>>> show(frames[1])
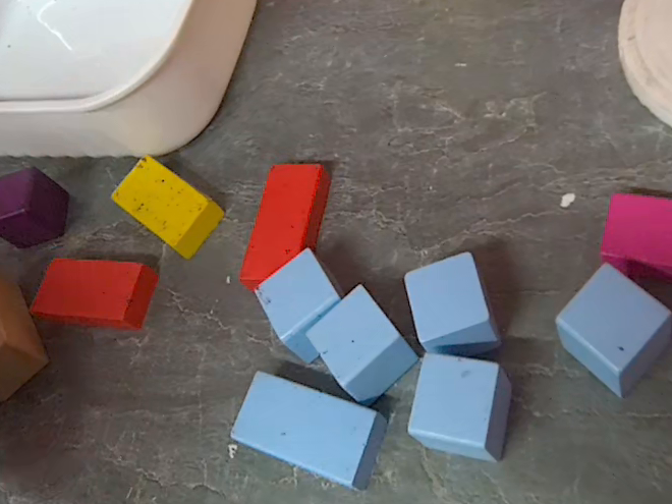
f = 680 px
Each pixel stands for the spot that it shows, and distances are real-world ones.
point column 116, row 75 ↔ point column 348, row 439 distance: 0.289 m
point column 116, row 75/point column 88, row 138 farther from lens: Point column 116, row 75
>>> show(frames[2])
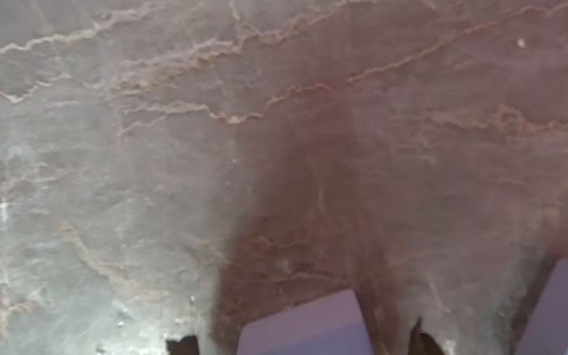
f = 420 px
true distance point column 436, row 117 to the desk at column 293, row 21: 0.041 m
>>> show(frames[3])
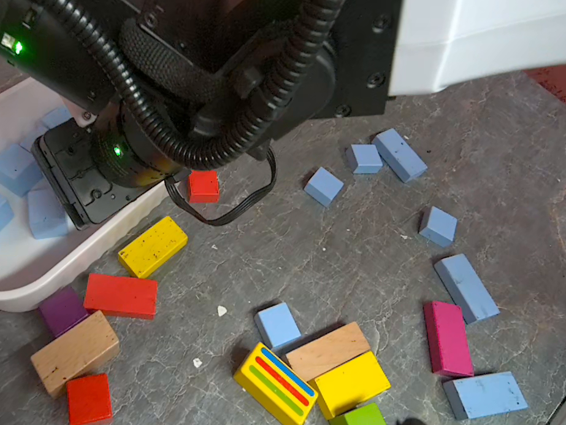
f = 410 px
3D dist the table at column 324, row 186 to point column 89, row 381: 0.293 m
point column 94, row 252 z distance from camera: 0.315 m
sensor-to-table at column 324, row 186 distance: 0.461 m
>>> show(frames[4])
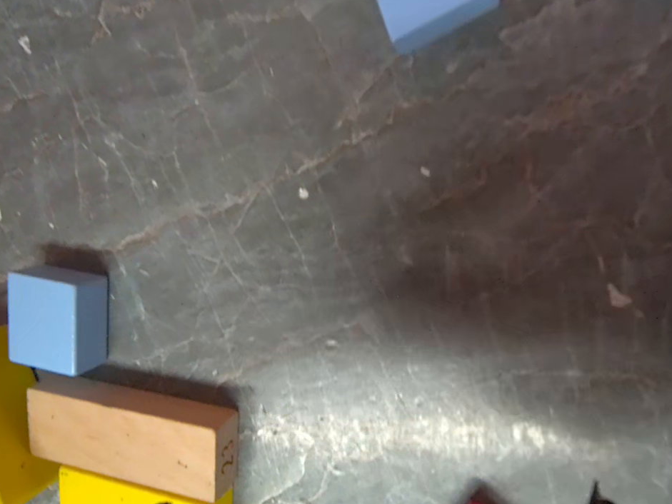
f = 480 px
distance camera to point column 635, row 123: 0.119 m
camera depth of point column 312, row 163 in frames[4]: 0.149 m
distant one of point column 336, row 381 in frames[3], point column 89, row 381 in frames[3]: Point column 336, row 381 in frames[3]
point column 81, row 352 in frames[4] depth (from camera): 0.170 m
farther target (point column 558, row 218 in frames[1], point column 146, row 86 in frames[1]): Point column 146, row 86 in frames[1]
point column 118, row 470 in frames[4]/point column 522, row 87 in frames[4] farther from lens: Point column 118, row 470 in frames[4]
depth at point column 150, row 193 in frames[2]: 0.105 m
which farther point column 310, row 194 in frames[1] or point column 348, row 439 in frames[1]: Point column 310, row 194 in frames[1]
